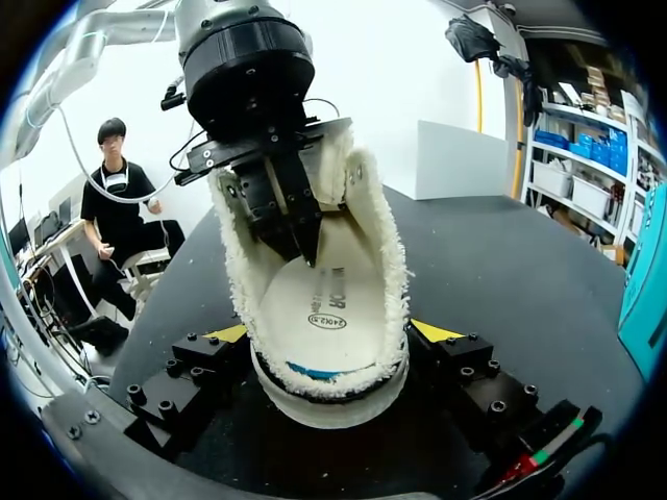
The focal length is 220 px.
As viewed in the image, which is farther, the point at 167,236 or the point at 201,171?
the point at 167,236

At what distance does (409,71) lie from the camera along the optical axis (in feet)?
3.418

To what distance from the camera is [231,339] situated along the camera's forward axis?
0.278 feet

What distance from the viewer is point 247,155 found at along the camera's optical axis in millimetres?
127

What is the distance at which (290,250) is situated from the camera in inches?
5.96

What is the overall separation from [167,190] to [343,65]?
1.491m

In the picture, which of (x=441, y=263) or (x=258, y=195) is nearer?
(x=258, y=195)

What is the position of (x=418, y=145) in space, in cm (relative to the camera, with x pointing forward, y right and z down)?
(31.7, 13.7, -16.9)

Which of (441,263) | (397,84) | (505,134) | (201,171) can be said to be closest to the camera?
(201,171)

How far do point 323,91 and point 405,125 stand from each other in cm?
111.8

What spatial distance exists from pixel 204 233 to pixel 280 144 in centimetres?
21.3

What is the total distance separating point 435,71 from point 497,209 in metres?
1.380

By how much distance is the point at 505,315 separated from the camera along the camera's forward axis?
0.121 meters

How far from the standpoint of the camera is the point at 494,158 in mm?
365

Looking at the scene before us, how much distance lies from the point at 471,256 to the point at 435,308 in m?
0.095

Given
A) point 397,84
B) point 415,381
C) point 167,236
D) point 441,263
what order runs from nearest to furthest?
point 415,381 < point 441,263 < point 167,236 < point 397,84

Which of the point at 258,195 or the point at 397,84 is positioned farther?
the point at 397,84

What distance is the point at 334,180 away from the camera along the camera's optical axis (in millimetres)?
153

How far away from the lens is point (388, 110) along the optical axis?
121.4 cm

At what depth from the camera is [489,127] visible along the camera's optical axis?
1.451m

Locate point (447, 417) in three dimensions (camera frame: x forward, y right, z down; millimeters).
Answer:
(70, 53, 80)

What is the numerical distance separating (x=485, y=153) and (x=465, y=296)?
0.378 metres

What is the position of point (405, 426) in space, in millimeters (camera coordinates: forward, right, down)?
(72, 32, 82)
